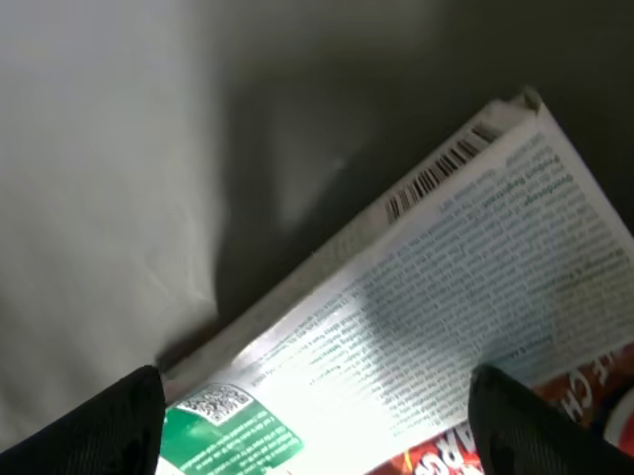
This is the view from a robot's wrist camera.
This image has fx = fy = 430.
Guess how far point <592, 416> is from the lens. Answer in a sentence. The camera sees point <592, 416> at a depth of 0.087 meters.
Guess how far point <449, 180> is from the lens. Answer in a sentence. The camera sees point <449, 180> at a depth of 0.071 meters.
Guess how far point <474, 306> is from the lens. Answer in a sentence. The camera sees point <474, 306> at a depth of 0.079 meters.
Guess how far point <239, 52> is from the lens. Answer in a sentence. The camera sees point <239, 52> at a depth of 0.097 meters.
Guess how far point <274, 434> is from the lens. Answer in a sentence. The camera sees point <274, 434> at a depth of 0.100 meters.
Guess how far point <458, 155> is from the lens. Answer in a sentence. The camera sees point <458, 155> at a depth of 0.077 meters.
